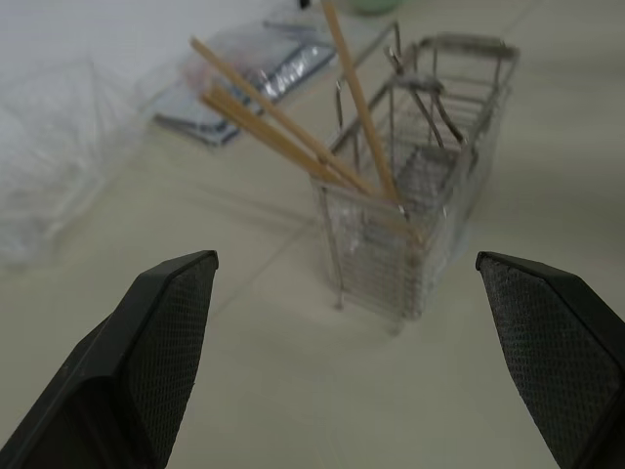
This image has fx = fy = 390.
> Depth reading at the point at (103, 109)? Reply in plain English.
The photo places the point at (103, 109) at a depth of 47.3 cm.
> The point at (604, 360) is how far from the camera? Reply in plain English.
The photo places the point at (604, 360) at a depth of 5.9 cm.
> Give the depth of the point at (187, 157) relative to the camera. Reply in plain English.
The distance between the lens and the point at (187, 157) is 52.9 cm.
